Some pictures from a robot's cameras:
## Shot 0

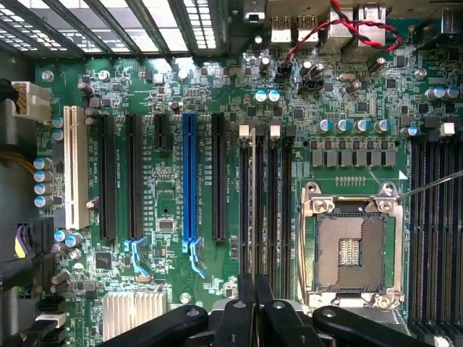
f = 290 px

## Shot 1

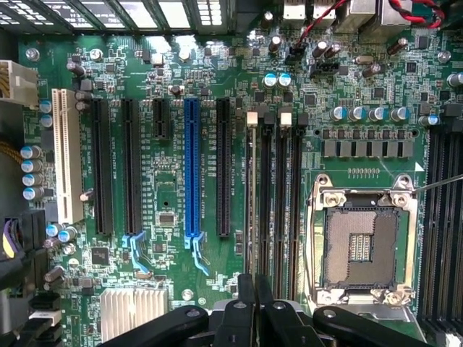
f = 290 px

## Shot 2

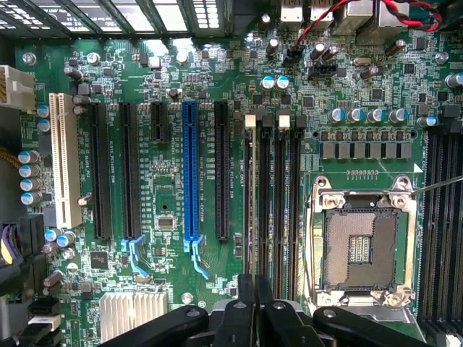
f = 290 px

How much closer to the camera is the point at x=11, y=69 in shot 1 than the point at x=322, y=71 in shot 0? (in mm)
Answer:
40 millimetres
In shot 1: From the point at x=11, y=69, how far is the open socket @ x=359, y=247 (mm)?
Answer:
approx. 247 millimetres
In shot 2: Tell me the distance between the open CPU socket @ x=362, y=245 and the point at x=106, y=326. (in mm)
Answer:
approx. 185 millimetres
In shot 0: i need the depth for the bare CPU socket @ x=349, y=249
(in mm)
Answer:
approx. 207 millimetres
